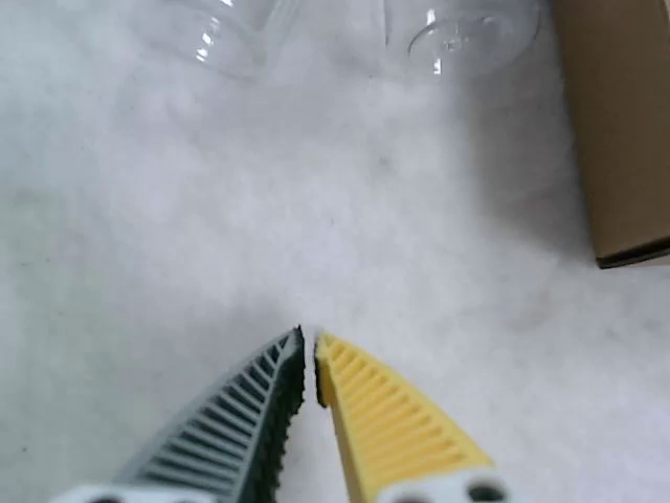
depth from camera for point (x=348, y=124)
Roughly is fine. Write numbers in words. eighteen centimetres
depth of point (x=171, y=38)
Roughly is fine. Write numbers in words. nineteen centimetres
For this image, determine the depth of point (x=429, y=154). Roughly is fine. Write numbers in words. seventeen centimetres
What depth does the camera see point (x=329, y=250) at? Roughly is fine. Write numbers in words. seventeen centimetres
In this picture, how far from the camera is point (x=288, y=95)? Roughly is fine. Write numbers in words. eighteen centimetres
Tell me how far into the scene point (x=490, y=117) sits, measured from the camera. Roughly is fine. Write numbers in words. seventeen centimetres
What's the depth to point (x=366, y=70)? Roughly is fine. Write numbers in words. eighteen centimetres
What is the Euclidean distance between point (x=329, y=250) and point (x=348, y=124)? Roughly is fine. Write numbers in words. five centimetres
